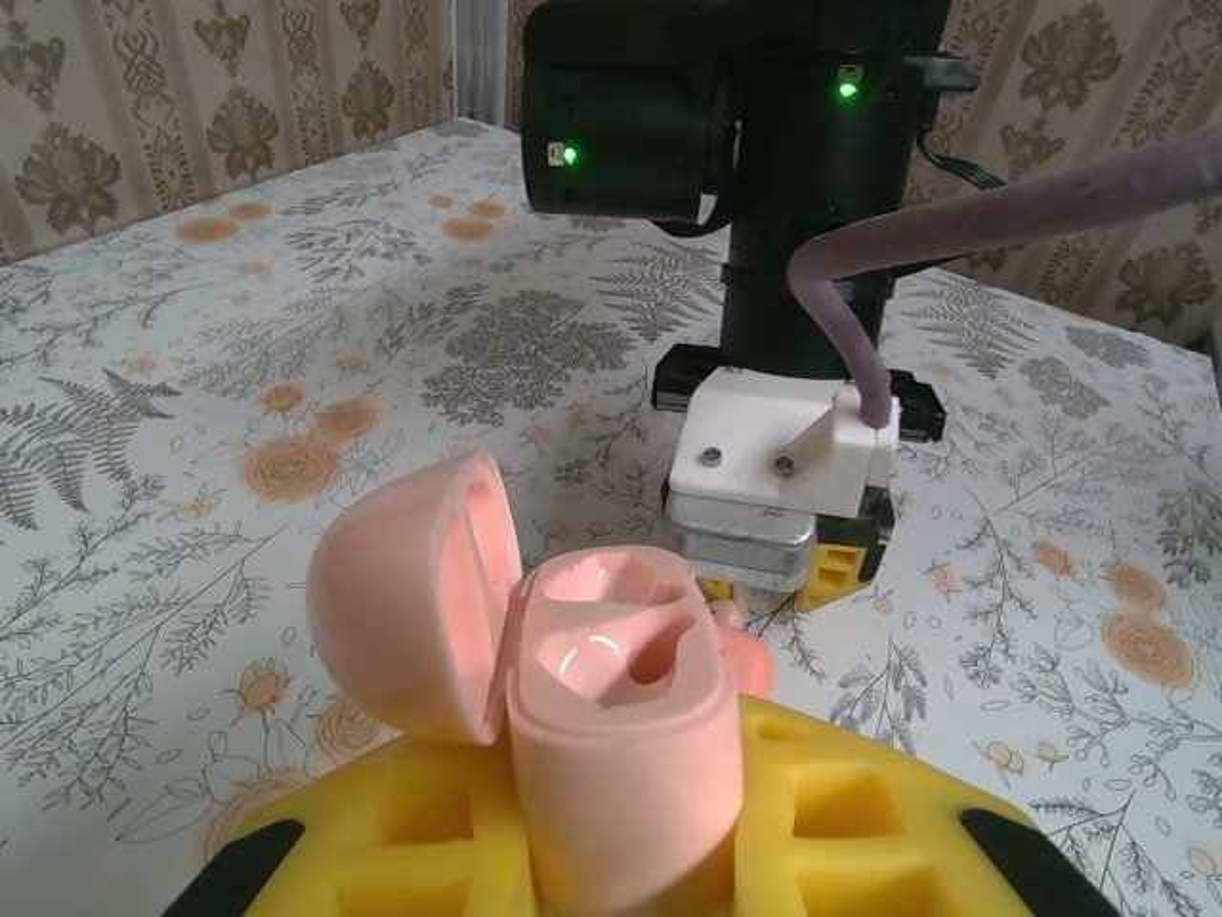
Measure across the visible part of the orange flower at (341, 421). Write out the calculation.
Real size ≈ 3.1 cm
Endpoints: (316, 428), (377, 413)
Apparent size = sqrt((377 - 316)^2 + (428 - 413)^2) = 63 px
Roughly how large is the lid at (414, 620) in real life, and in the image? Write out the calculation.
Real size ≈ 2.5 cm
Endpoints: (414, 474), (414, 734)
Apparent size = 734 - 474 = 260 px
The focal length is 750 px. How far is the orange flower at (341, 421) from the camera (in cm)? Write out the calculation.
Distance from the camera = focal length * real size / apparent size = 750 * 3.1 / 63 = 36.9 cm
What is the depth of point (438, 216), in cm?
57.9
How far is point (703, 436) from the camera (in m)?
0.218
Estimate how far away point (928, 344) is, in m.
0.517
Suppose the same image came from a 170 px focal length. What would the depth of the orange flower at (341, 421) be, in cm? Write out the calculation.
Distance from the camera = focal length * real size / apparent size = 170 * 3.1 / 63 = 8.4 cm
